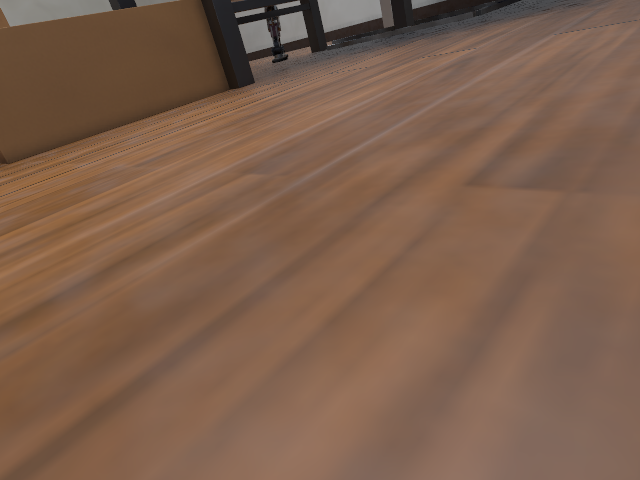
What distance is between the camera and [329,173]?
0.33 metres

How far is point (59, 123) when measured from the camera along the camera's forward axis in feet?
3.48

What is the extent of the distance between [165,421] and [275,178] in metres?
0.24

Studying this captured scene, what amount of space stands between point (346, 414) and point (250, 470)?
0.03 m

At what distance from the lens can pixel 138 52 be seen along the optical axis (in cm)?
117.4

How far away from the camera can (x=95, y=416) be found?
0.15 meters

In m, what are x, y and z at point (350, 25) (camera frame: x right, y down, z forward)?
(0.258, -1.817, 3.515)

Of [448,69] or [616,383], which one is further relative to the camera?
[448,69]

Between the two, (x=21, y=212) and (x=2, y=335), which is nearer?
(x=2, y=335)

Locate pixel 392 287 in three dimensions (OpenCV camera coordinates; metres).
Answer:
(0.030, 0.020, 0.172)

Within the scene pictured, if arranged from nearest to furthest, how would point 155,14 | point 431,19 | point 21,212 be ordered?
1. point 21,212
2. point 155,14
3. point 431,19

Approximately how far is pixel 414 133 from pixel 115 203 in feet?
0.97

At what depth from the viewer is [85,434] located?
5.51 inches

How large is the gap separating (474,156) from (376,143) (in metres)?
0.11

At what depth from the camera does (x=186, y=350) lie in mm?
168

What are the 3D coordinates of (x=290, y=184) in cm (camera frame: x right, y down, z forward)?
(-2.3, -4.4, 32.7)

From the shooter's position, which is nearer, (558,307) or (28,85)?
(558,307)

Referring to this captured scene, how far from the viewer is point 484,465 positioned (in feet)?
0.33

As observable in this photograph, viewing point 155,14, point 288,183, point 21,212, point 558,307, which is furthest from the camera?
point 155,14

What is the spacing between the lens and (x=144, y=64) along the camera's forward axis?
1190mm

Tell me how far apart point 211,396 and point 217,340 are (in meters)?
0.03

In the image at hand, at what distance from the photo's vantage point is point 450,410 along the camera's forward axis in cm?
11.4

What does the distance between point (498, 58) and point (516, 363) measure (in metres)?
0.63
